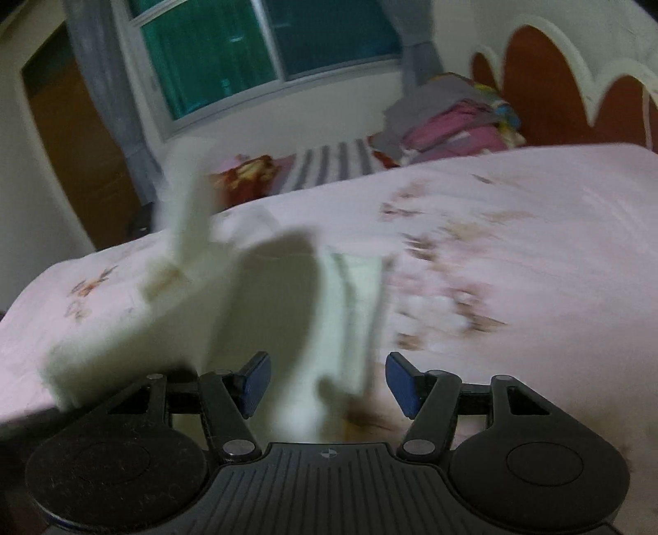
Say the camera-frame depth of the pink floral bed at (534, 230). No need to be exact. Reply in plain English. The z-distance from the camera to the pink floral bed at (534, 230) is 27 cm.
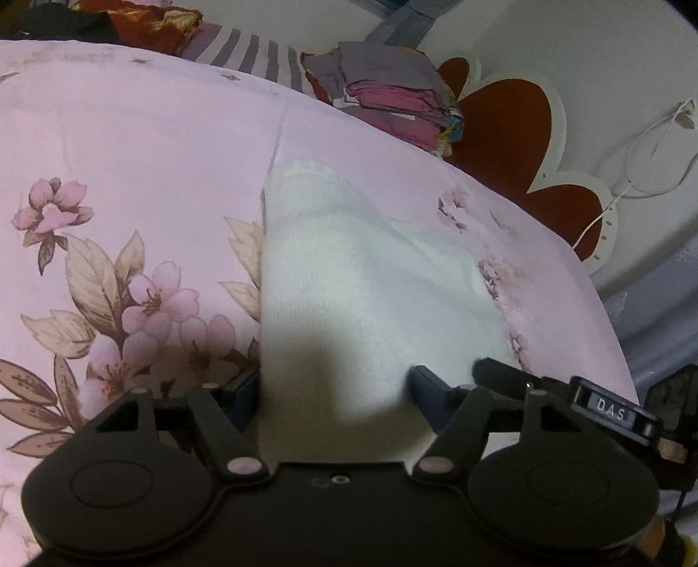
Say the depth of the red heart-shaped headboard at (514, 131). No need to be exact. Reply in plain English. The z-distance from the camera to the red heart-shaped headboard at (514, 131) is 105 cm.
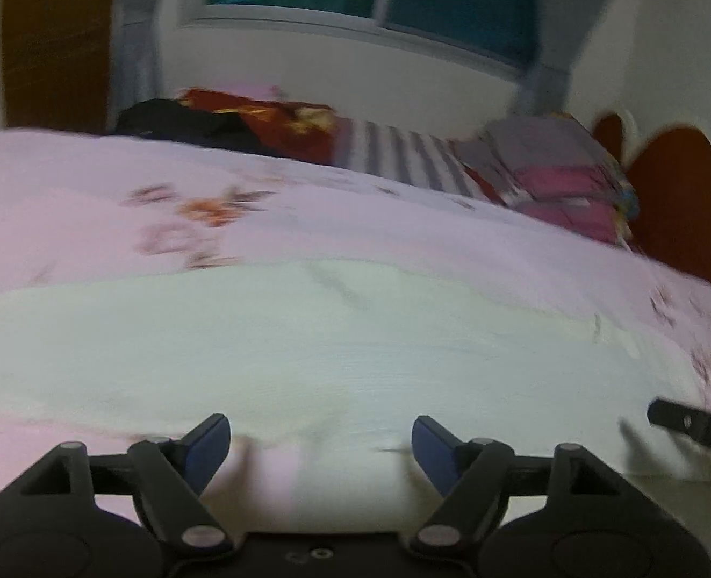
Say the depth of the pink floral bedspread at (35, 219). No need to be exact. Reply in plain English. The z-distance from the camera to the pink floral bedspread at (35, 219) is 27 cm.
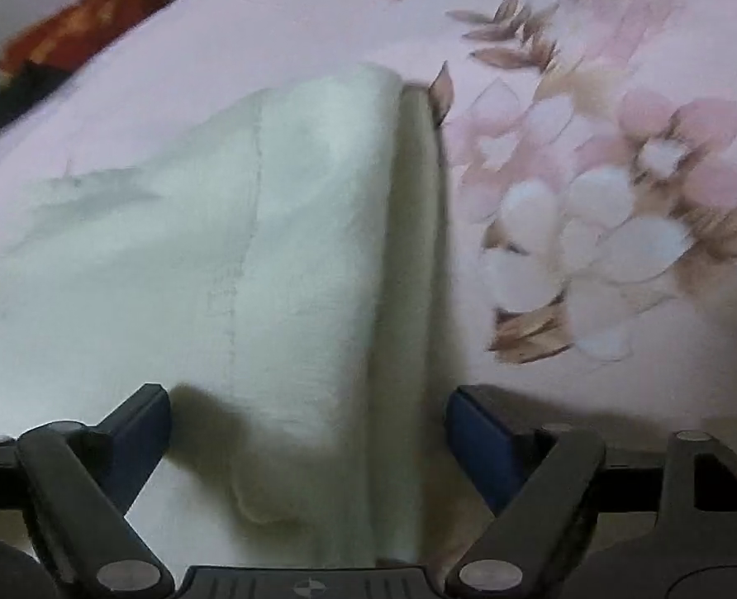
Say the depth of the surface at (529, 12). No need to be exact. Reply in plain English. The z-distance from the camera to the surface at (529, 12) is 21 cm.
